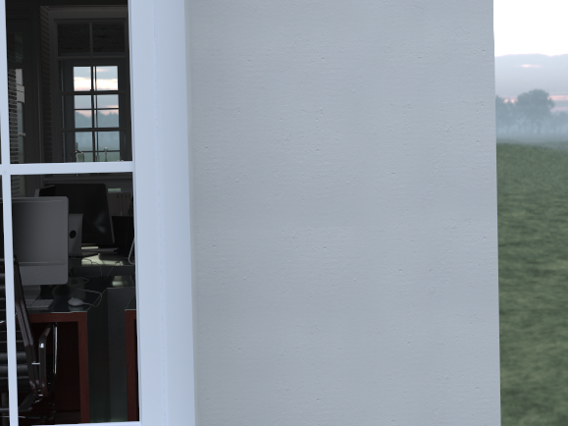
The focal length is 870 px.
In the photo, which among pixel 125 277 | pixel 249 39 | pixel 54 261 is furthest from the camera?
pixel 125 277

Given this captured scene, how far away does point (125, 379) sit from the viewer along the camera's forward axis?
4.49 m

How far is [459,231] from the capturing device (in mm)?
2021

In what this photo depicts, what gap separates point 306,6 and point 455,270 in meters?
0.70

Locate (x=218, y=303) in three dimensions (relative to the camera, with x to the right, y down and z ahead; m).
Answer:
(-0.15, 0.21, 2.00)

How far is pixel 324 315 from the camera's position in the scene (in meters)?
2.02

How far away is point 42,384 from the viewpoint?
365 centimetres

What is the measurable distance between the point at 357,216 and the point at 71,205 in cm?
412

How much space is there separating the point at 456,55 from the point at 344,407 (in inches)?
33.6

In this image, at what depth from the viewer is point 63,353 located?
483 centimetres

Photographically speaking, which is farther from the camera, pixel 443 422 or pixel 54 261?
pixel 54 261

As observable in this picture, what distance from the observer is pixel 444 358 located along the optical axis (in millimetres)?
2044

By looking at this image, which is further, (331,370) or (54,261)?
(54,261)

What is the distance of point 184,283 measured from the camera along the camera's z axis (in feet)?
6.09

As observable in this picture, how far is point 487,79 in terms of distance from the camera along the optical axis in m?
2.00

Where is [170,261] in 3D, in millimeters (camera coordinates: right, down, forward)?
(-241, 102, 1850)

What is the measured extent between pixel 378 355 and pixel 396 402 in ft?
0.39

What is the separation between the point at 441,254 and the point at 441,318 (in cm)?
15

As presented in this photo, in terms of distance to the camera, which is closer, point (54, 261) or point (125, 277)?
point (54, 261)

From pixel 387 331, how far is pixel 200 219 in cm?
50

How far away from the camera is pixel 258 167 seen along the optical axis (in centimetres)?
198

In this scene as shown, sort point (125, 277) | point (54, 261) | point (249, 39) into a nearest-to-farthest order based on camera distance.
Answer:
point (249, 39) → point (54, 261) → point (125, 277)

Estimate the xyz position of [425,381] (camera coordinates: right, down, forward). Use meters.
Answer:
(0.33, 0.39, 2.04)
